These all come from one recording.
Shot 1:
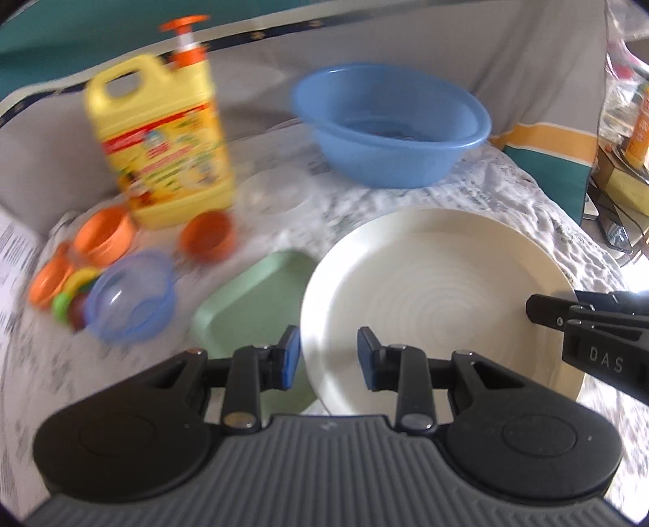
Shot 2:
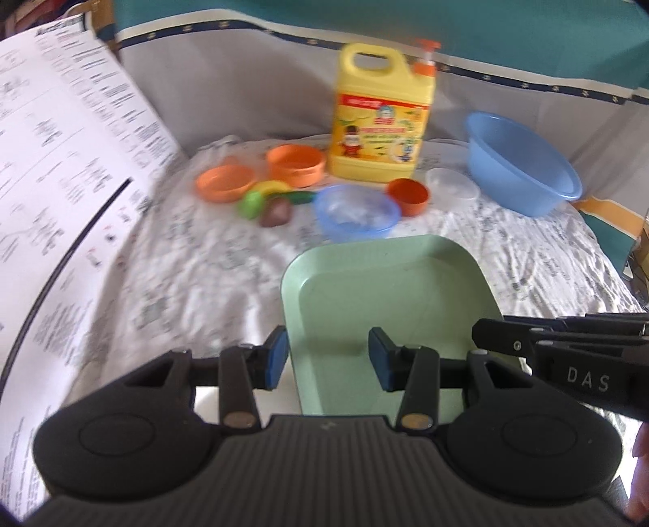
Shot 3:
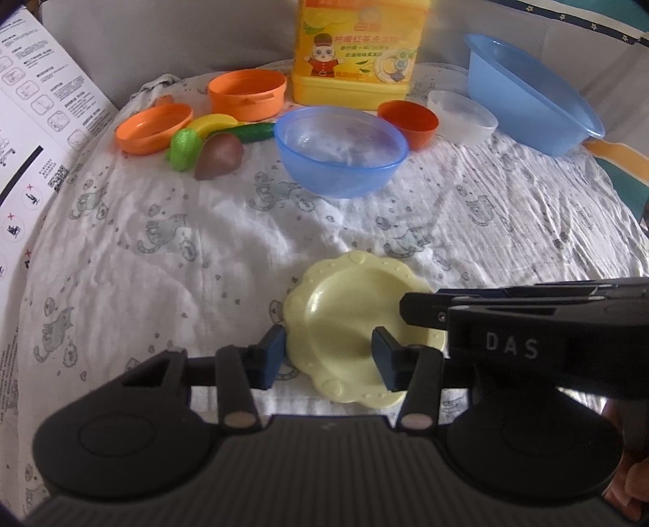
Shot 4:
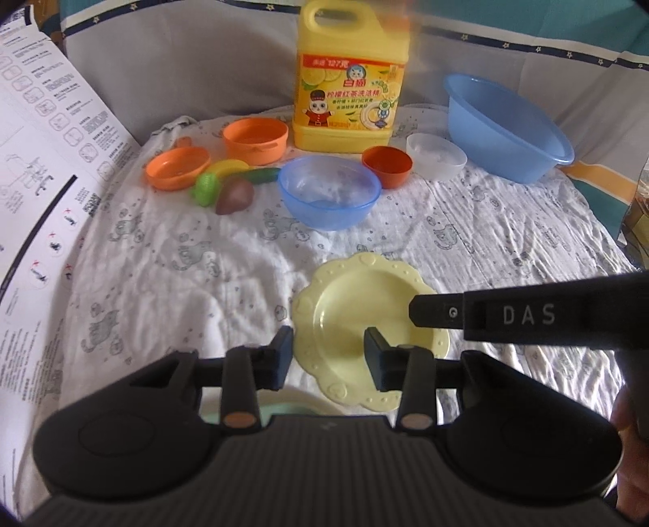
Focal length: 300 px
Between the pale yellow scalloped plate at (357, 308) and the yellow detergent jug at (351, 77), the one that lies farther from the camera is the yellow detergent jug.
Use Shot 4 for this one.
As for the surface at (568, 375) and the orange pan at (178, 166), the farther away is the orange pan at (178, 166).
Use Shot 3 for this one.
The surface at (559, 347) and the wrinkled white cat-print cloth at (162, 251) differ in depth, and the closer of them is the surface at (559, 347).
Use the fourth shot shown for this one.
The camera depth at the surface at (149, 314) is 23 centimetres.
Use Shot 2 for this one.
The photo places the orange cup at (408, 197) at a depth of 44 centimetres.
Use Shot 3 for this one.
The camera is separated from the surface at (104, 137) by 28 centimetres.
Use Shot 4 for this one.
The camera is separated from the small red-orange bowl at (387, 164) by 38 centimetres.
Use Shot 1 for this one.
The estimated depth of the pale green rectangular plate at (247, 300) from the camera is 28 centimetres.
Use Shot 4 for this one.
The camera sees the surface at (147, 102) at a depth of 45 centimetres.
